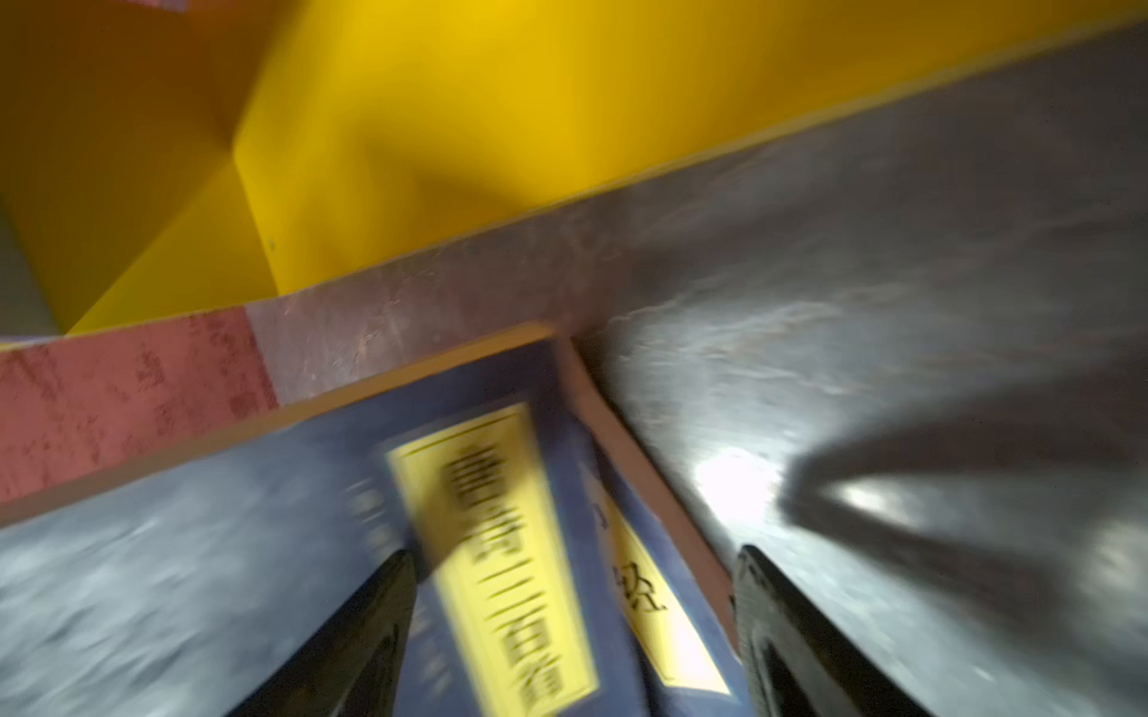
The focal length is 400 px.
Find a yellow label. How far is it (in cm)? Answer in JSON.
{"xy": [472, 474], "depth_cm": 10.2}
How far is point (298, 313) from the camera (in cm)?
36.1
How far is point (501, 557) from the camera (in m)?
0.11
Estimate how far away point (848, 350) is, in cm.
8.1
